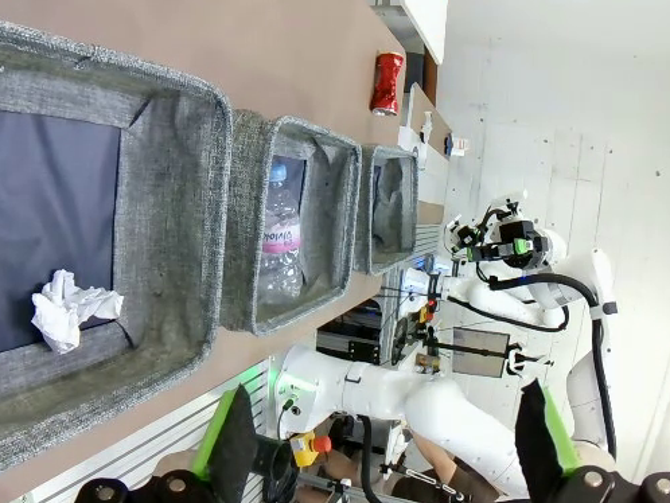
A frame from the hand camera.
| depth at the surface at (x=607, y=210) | 3051 mm |
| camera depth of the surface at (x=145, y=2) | 357 mm |
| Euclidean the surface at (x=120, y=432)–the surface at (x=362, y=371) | 659 mm |
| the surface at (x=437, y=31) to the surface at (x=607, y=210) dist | 2293 mm |
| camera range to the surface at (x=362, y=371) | 999 mm |
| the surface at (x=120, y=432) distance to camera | 399 mm |
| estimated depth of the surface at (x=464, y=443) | 864 mm |
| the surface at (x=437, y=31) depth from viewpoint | 1445 mm |
